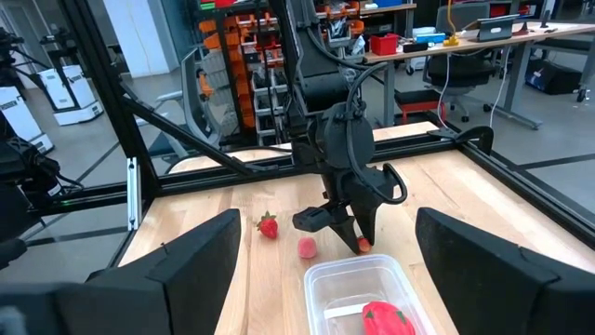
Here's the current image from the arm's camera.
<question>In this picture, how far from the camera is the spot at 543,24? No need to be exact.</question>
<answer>About 2.5 m</answer>
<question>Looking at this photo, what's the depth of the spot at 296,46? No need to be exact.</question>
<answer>About 0.4 m</answer>
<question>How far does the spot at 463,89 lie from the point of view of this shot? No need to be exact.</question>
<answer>About 2.7 m</answer>
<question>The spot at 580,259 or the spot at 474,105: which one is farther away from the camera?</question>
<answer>The spot at 474,105</answer>
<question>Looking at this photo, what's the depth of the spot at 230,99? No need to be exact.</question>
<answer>About 2.6 m</answer>
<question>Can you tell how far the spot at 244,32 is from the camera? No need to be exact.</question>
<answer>About 2.3 m</answer>
